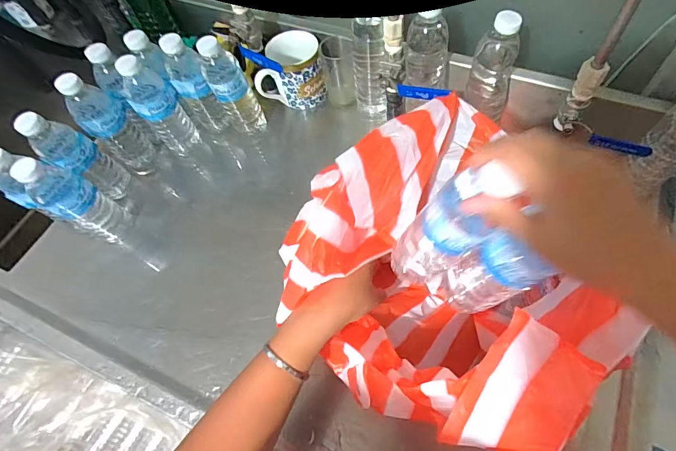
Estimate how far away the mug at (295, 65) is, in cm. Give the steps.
Edges: (293, 29), (293, 109)
True span ≈ 14.1 cm
Span in the image = 109 - 29 = 80 px
Focal length ≈ 380 px
Depth = focal length · true span / span in the image = 380 · 14.1 / 80 = 67.0 cm
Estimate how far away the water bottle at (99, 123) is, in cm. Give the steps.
Edges: (55, 78), (156, 168)
True span ≈ 21.4 cm
Span in the image = √((156 - 55)² + (168 - 78)²) = 135 px
Depth = focal length · true span / span in the image = 380 · 21.4 / 135 = 60.2 cm
